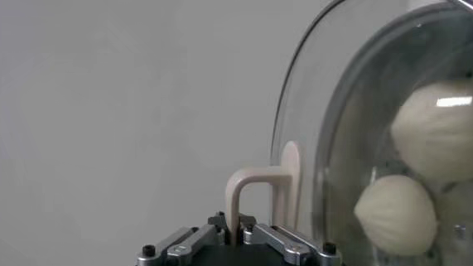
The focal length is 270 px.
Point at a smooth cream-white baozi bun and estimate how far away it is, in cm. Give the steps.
Position in the image: (393, 210)
Endpoints: (366, 234), (430, 200)
Size in pixels = √((430 - 366)² + (234 - 200)²) = 72 px
True size ≈ 6.2 cm
Distance from the camera = focal length × true size / size in pixels = 270 × 6.2 / 72 = 23.2 cm
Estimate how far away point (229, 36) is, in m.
0.475
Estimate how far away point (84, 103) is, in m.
0.493
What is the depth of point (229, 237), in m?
0.218
